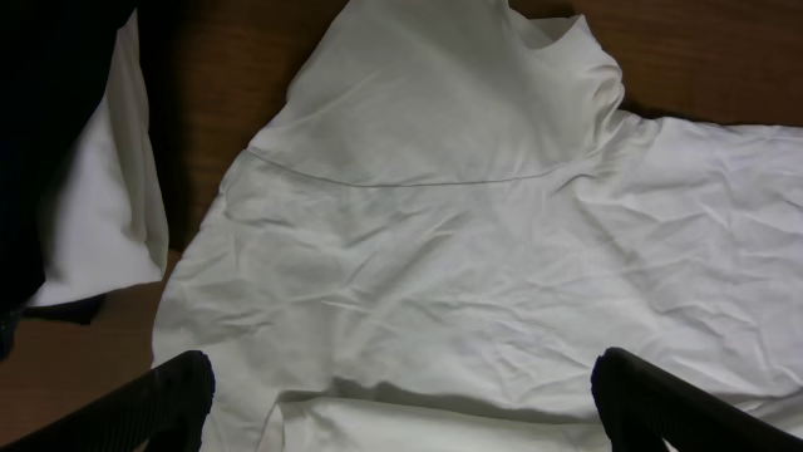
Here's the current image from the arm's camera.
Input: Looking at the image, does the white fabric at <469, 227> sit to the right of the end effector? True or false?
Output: true
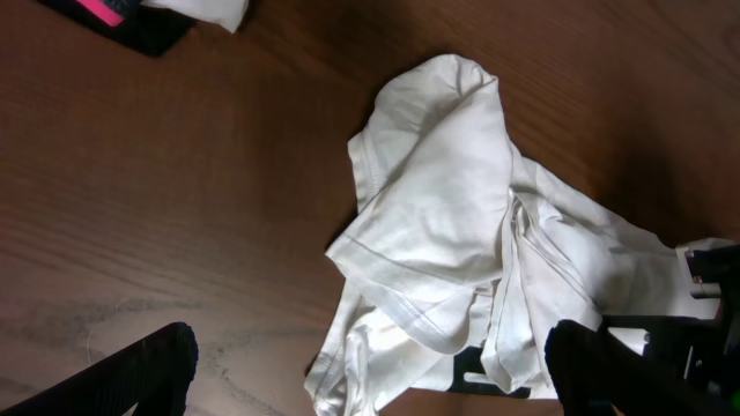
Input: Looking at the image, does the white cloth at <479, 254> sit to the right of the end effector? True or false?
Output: true
